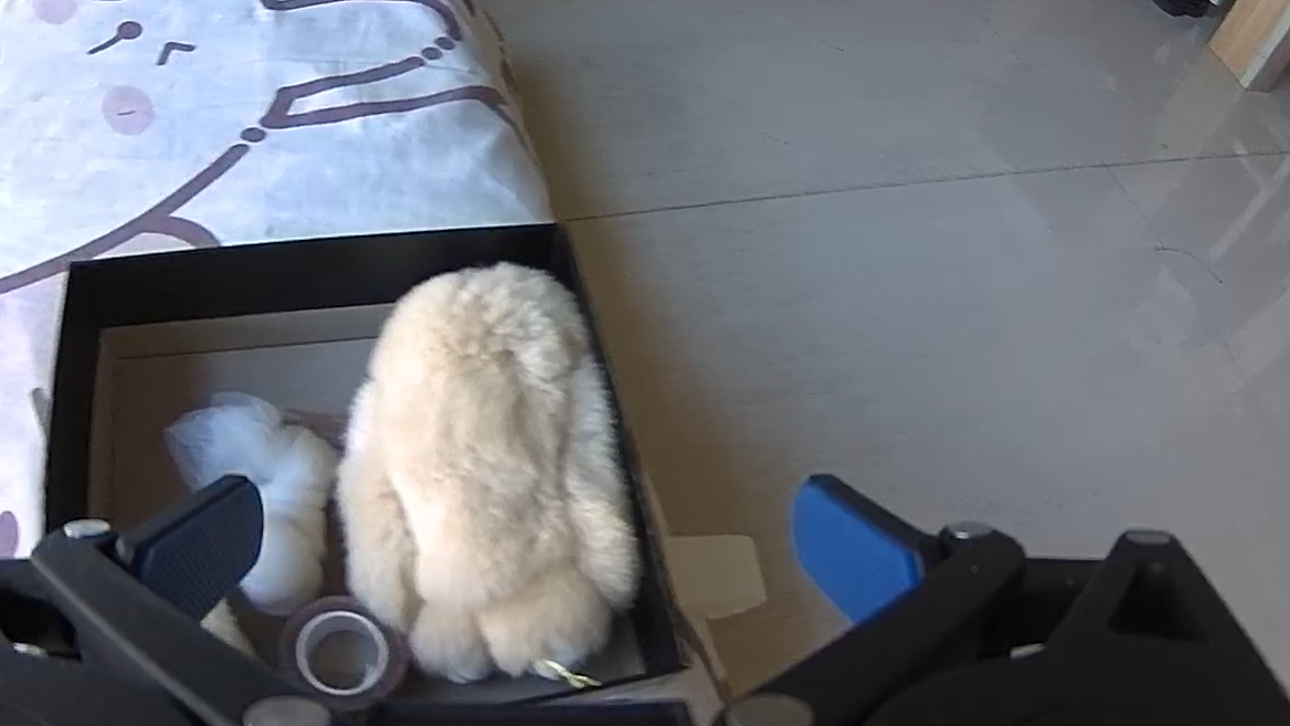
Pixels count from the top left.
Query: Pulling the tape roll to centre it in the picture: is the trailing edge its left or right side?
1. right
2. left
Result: 2
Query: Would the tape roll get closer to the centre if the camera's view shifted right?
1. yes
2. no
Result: 2
